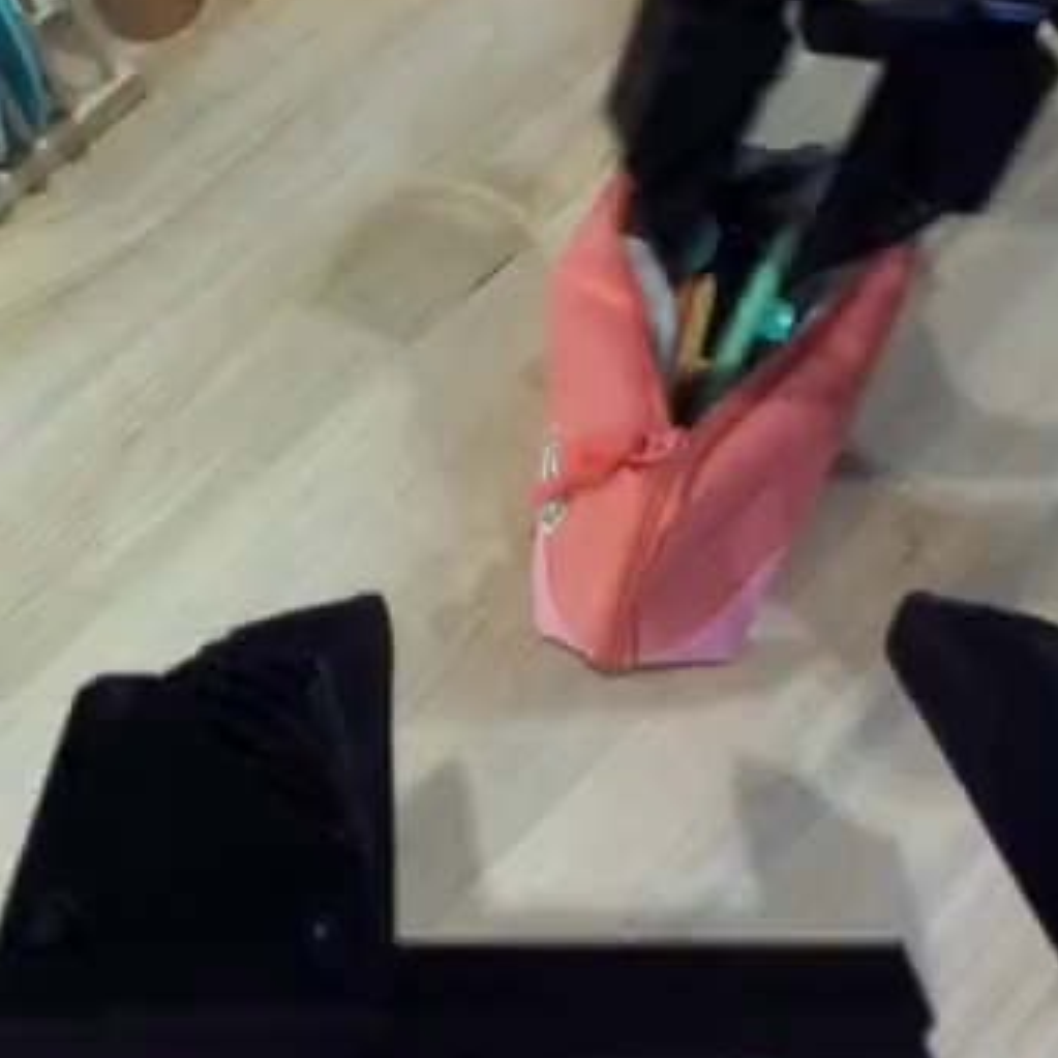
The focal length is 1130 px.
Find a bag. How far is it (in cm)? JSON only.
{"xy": [674, 504], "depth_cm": 35.9}
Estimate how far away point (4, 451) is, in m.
0.501
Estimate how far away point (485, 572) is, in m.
0.454
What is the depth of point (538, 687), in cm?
43.5
